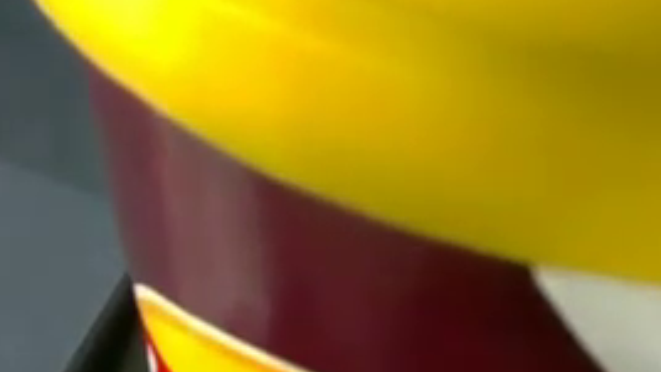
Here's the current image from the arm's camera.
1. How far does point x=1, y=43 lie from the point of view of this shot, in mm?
327 mm.
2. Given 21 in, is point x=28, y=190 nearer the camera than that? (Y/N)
Y.
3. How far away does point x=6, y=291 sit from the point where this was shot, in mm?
249 mm.
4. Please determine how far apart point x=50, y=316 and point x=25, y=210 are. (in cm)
4.5 cm.
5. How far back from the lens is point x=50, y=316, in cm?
24.4 cm.
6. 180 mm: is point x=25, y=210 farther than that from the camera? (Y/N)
Y.
